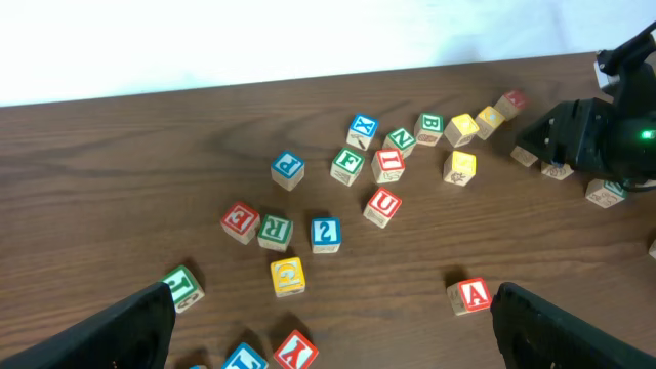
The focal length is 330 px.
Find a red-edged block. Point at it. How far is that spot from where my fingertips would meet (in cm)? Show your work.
Where the fingertips would meet: pixel (327, 302), depth ≈ 9.5 cm
Red-edged block: pixel (240, 221), depth ≈ 35.0 cm
Forward = object depth - fingertip depth = 35.0 - 9.5 = 25.5 cm
Right of the fingertips ≈ -9.4 cm
Down from the fingertips ≈ 0.5 cm
Distance = sqrt(forward^2 + right^2 + down^2) = sqrt(25.5^2 + (-9.4)^2 + 0.5^2) = 27.2 cm
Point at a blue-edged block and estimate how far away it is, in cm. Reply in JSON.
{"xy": [242, 354], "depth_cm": 29.2}
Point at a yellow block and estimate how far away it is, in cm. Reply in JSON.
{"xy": [463, 160], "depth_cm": 41.6}
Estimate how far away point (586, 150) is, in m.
0.314
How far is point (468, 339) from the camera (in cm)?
34.6
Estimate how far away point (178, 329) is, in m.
0.324
